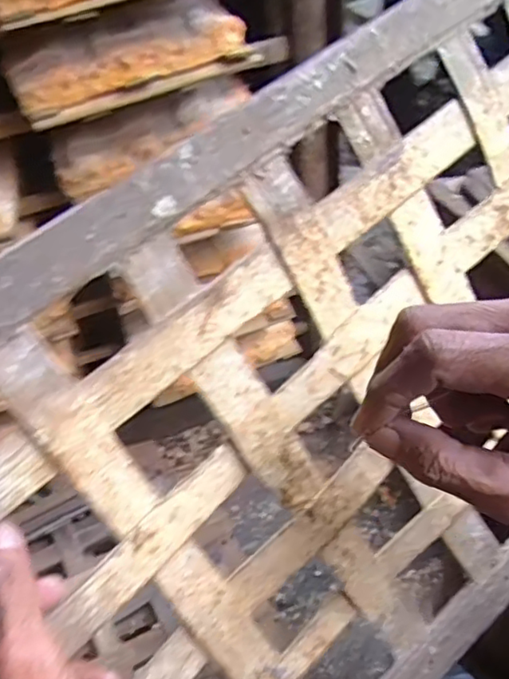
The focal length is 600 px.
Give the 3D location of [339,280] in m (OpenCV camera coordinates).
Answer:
(0.044, -0.025, 0.333)

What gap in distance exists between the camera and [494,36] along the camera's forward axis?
39.0 centimetres

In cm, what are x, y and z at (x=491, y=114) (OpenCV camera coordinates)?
(13.6, -12.1, 38.6)

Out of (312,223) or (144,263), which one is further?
(312,223)

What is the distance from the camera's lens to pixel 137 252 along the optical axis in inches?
11.04

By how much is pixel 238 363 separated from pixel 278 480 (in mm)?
64

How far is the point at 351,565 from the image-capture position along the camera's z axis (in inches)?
12.65

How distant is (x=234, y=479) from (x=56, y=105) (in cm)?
45.0

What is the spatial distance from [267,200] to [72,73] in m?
0.377

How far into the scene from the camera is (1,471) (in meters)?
0.247

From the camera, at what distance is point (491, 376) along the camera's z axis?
0.224 metres

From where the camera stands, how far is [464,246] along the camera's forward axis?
1.231 feet

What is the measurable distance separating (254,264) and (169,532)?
13.6 centimetres

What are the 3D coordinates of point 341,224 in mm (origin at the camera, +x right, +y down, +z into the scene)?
(44, -53, 332)

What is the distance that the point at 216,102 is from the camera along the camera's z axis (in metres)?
0.709

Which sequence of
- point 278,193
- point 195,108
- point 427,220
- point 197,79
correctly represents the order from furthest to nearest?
point 195,108, point 197,79, point 427,220, point 278,193

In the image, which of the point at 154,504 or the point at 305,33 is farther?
the point at 305,33

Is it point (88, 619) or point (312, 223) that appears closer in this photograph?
point (88, 619)

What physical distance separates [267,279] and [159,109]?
17.91 inches

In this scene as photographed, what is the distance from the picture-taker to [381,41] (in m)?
0.345

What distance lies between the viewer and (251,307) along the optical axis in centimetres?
30.5

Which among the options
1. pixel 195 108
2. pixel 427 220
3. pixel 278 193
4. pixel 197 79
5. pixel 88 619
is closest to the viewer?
pixel 88 619

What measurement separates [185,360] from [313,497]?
0.336 feet
